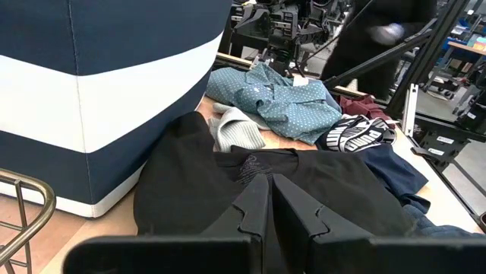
Prompt: Lateral shift needed to align the end effector with the navy cloth @ x=402, y=180? A rough figure will do.
Response: 250 millimetres right.

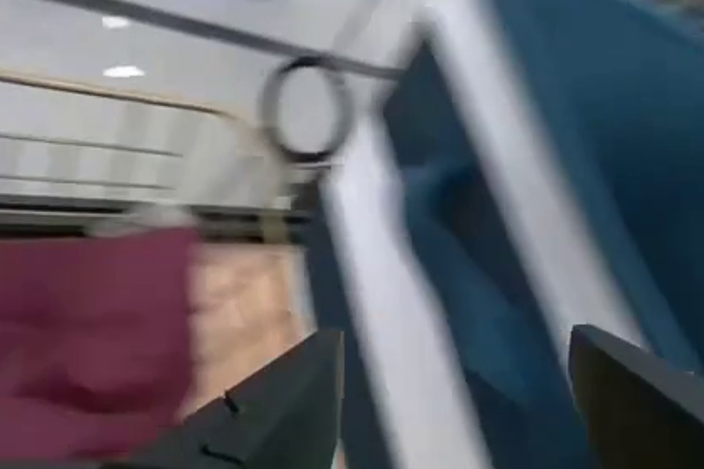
Prompt: Lateral shift needed to align the end effector with the maroon cloth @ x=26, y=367? A rough figure will do.
Response: 198 millimetres left.

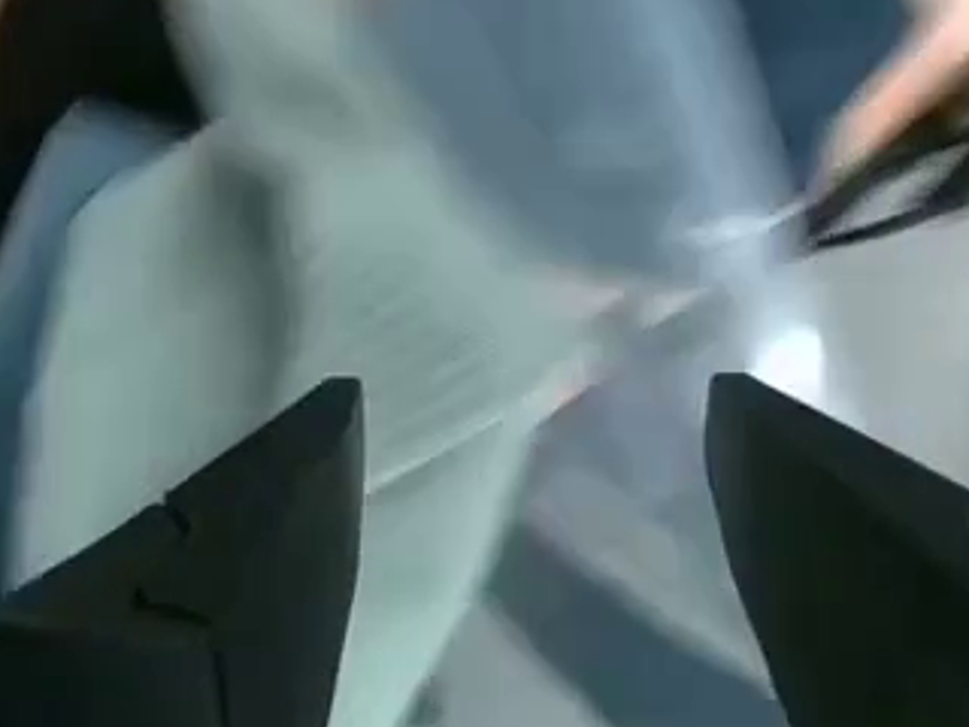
Prompt: Lateral shift needed to align the end effector with the black cloth @ x=77, y=43? A rough figure will do.
Response: 96 millimetres left.

